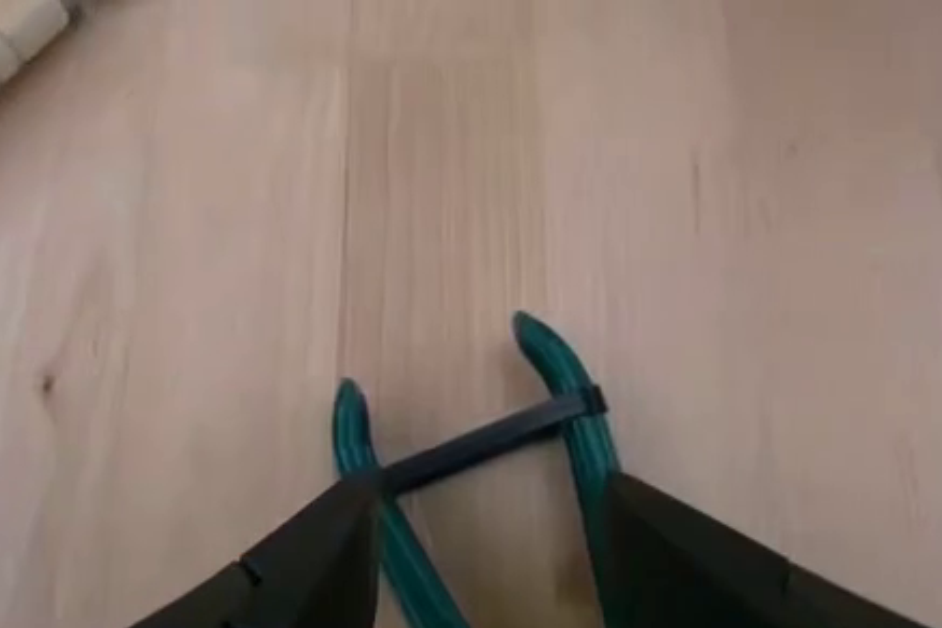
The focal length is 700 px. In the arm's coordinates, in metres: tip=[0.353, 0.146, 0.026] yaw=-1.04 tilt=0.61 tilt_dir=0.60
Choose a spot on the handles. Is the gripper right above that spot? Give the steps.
Handles: at (417, 583)
Going straight down, the gripper lands at: (491, 517)
Offset right in the picture ≈ -0.015 m
Offset up in the picture ≈ -0.013 m
Picture right, in the arm's axes = (cos(yaw), sin(yaw)) = (cos(-1.04), sin(-1.04)) = (0.506, -0.862)
Picture up, in the arm's axes = (-sin(yaw), cos(yaw)) = (0.862, 0.506)
Move = offset right × picture right + offset up × picture up = -0.015 × (0.506, -0.862) + (-0.013) × (0.862, 0.506) = (-0.019, 0.006) m
Target = tip + move = (0.353, 0.146) + (-0.019, 0.006) = (0.334, 0.152) m
Length of the move = √((-0.019)² + 0.006²) = 0.01992 m
Lined up (within 0.02 m)? 0.01992 < 0.02, so yes
